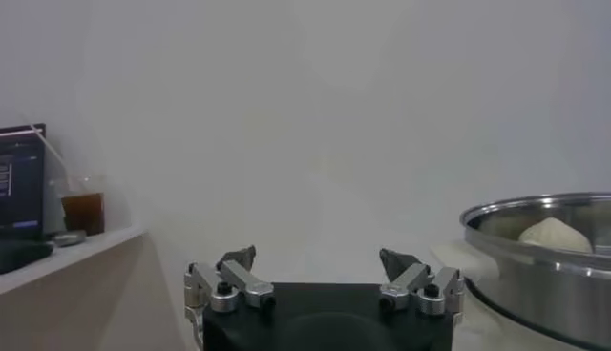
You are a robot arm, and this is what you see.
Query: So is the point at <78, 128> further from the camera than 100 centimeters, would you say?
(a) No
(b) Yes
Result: (a)
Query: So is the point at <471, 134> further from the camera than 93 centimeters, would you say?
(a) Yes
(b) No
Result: (b)
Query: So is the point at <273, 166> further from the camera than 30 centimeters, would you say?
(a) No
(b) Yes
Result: (b)
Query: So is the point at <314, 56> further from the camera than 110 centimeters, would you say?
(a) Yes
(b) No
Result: (b)
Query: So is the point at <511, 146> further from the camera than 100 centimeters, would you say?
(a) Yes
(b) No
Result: (b)
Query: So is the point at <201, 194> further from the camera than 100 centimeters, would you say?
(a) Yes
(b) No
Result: (b)
